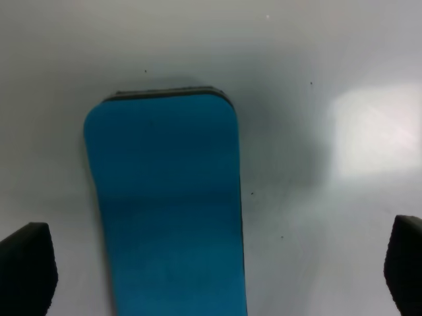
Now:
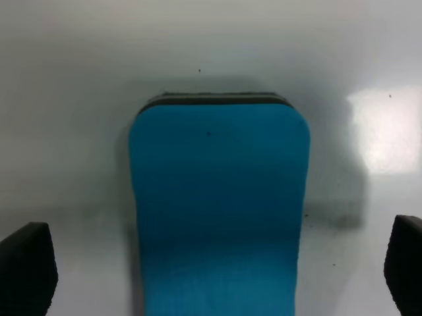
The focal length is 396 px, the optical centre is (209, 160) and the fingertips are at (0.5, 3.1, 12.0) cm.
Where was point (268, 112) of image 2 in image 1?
[203, 104]
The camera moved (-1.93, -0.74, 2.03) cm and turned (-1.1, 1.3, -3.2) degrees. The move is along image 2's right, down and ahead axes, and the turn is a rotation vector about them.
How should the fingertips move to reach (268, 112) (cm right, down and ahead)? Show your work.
Same point in image 1: (203, 104)
Lens distortion: small
Without the rotation = (203, 104) rotated by (1.1, -1.3, 3.2) degrees = (197, 96)
Disparity in x = 197 - 268 = -71 px
Pixels from centre = 197 - 209 = -12 px
Depth = (focal length * move right - pixels from centre * move ahead) / disparity = (396 * (-1.93) - (-12) * 2.03) / (-71) = (-764.28 - (-24.36)) / (-71) = -739.92 / (-71) = 10.4 cm
Right of the camera = (x - centre x) * depth / focal length = (268 - 209) * 10.4 / 396 = 1.5 cm
Down from the camera = (y - centre y) * depth / focal length = (112 - 160) * 10.4 / 396 = -1.3 cm
From the fingertips = (right, down, depth) - fingertips = (1.5, -1.3, 10.4) - (0.5, 3.1, 12.0) = (1.0, -4.4, -1.6) cm
Would closing now pinch that exact spot? no
